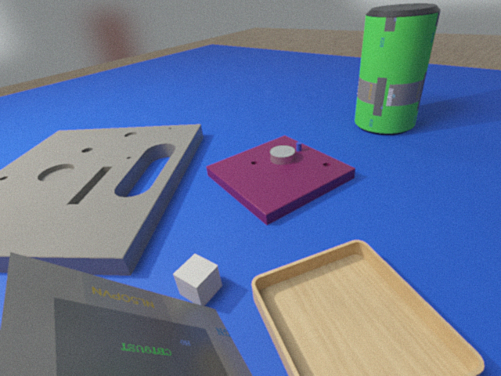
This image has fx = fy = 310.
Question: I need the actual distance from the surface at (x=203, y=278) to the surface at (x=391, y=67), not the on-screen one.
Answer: about 267 millimetres

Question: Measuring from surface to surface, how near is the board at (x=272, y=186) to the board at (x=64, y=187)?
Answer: about 26 millimetres

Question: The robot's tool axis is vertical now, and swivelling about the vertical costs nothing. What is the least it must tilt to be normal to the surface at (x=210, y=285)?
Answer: about 90°

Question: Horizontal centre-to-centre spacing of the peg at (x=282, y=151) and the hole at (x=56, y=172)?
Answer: about 224 millimetres

